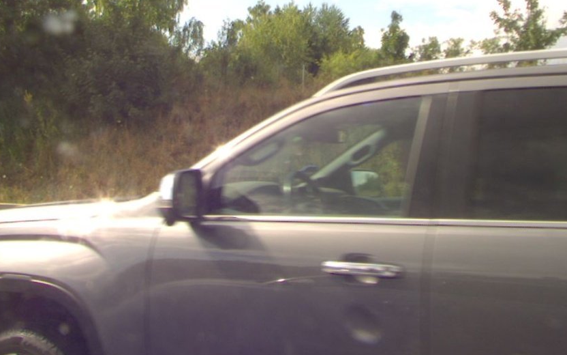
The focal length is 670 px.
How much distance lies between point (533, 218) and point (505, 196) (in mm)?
127

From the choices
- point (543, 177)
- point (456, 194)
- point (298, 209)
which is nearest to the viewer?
point (543, 177)

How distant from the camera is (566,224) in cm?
204

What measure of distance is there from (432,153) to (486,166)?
414mm

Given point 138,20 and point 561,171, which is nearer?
point 561,171

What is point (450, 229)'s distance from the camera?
85.3 inches

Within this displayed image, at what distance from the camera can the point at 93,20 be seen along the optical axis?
73.0 ft

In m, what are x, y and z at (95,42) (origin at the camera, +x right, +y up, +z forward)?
(-5.28, 3.63, 18.27)

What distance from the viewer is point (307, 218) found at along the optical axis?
2.59 metres

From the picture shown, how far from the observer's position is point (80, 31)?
2186cm

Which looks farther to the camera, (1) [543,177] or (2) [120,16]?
(2) [120,16]

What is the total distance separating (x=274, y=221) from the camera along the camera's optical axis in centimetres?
289

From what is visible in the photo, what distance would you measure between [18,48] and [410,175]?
859 inches

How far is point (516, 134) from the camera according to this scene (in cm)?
220

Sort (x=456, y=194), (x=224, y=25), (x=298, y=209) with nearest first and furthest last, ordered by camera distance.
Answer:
(x=456, y=194) < (x=298, y=209) < (x=224, y=25)

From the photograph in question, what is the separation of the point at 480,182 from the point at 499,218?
0.12m

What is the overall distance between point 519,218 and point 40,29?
71.0 feet

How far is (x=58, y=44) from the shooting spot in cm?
2086

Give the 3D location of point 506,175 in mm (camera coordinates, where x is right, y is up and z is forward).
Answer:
(691, 9, 2171)

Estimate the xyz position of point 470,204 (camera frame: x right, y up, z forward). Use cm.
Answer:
(58, -8, 217)

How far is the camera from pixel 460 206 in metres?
2.18

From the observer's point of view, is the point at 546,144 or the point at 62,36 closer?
the point at 546,144

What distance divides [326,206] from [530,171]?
0.86 meters
